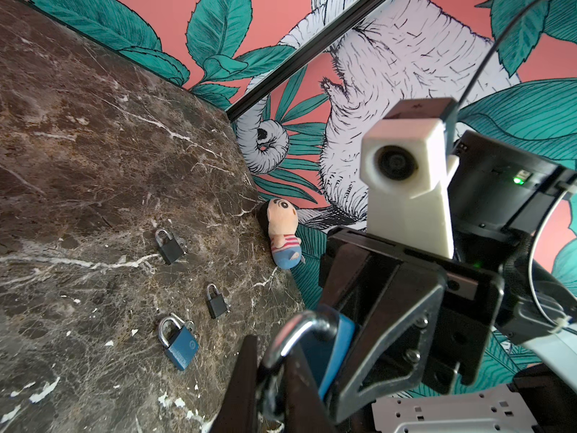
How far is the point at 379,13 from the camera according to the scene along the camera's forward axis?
65.5 cm

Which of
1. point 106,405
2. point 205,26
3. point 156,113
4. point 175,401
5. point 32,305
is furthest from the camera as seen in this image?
point 205,26

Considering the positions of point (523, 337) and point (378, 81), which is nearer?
point (523, 337)

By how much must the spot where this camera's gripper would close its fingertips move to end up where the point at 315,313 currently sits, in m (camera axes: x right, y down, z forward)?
(0.018, -0.012, 0.003)

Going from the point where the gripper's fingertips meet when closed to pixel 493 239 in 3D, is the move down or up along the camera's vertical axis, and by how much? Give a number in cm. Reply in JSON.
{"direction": "up", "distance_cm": 3.2}

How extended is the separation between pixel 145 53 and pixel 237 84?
280mm

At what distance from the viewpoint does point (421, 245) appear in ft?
0.518

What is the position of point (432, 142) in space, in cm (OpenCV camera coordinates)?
(6.4, -3.1, 11.3)

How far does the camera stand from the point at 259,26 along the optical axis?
0.580m

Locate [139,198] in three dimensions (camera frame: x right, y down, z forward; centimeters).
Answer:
(-22.8, -2.5, 35.1)

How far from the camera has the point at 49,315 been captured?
0.216 m

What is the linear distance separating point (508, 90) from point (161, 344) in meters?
0.812

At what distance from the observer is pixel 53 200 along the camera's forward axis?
252 mm

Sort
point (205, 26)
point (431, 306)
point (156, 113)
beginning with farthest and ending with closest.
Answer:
point (205, 26) > point (156, 113) > point (431, 306)

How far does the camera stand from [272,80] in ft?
2.465

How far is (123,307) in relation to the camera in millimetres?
276

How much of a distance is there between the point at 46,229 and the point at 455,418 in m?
0.560

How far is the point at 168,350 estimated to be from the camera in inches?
11.63

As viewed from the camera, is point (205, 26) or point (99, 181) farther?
point (205, 26)

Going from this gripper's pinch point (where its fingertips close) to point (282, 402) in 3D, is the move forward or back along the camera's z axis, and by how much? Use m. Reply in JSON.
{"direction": "back", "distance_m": 0.022}

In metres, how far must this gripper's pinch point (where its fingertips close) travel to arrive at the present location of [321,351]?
0.024

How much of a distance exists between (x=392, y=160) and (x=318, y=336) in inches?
3.41

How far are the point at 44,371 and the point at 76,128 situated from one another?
0.890 feet

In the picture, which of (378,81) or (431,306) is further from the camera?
(378,81)

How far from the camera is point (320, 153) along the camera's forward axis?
0.734 metres

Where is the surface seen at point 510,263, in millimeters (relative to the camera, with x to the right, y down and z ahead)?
(172, 34, 205)

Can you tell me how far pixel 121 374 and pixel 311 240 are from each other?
56.9cm
